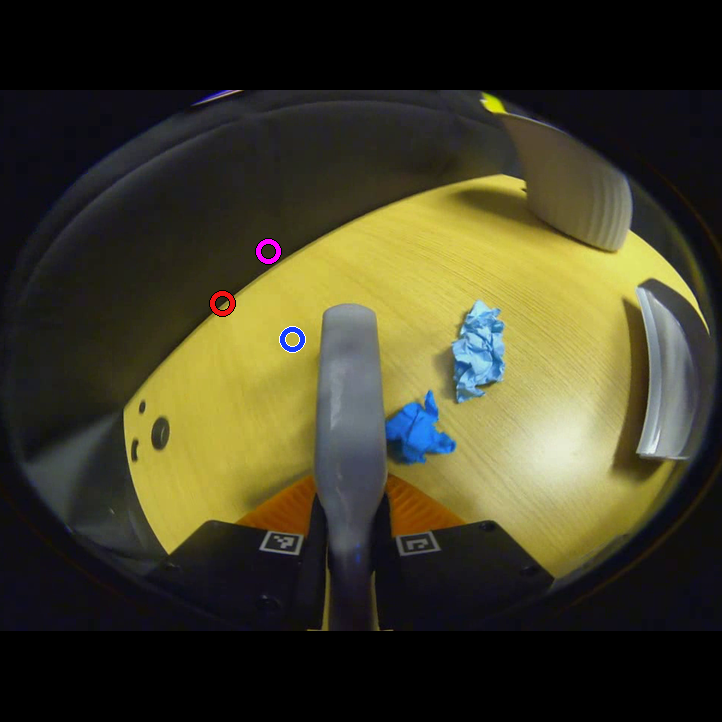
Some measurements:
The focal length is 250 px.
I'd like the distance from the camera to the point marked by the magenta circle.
10.6 inches
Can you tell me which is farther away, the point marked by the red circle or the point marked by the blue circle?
the point marked by the red circle
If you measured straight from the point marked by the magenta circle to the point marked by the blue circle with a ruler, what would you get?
6.0 inches
